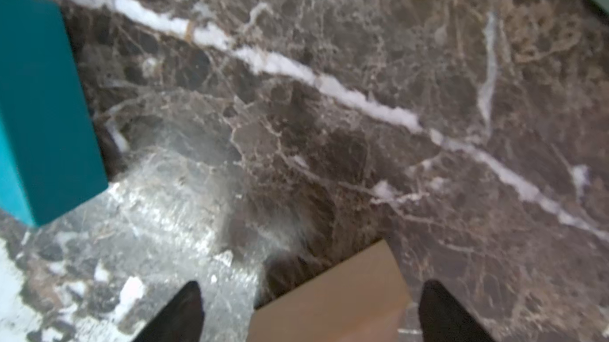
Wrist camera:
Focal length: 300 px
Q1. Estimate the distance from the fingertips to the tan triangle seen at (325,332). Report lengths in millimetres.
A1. 9 millimetres.

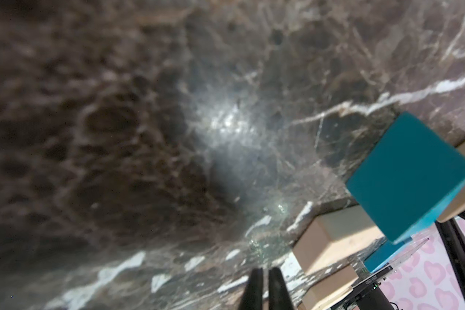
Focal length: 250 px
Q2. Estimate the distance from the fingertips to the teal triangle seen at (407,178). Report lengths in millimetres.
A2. 65 millimetres.

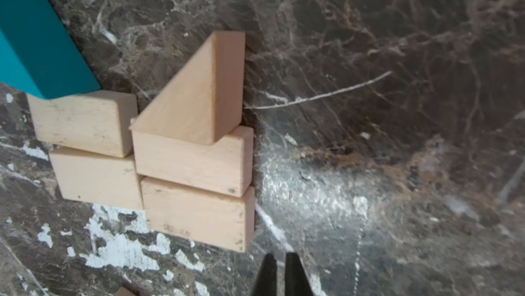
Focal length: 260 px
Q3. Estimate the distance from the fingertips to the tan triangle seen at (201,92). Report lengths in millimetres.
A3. 68 millimetres.

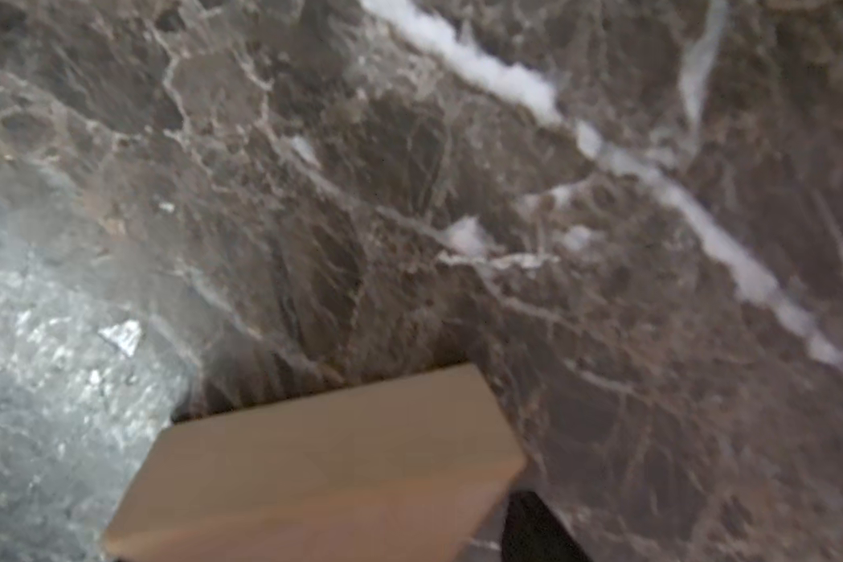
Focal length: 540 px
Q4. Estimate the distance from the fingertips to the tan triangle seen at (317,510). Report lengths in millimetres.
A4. 25 millimetres.

